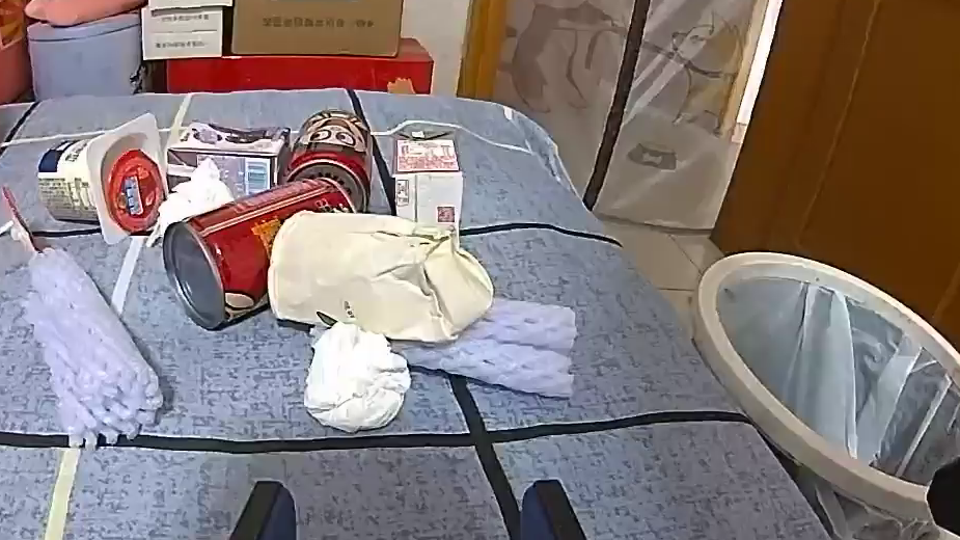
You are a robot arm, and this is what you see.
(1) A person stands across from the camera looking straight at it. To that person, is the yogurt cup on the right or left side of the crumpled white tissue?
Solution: right
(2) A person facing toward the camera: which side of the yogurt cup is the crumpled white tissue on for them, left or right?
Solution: left
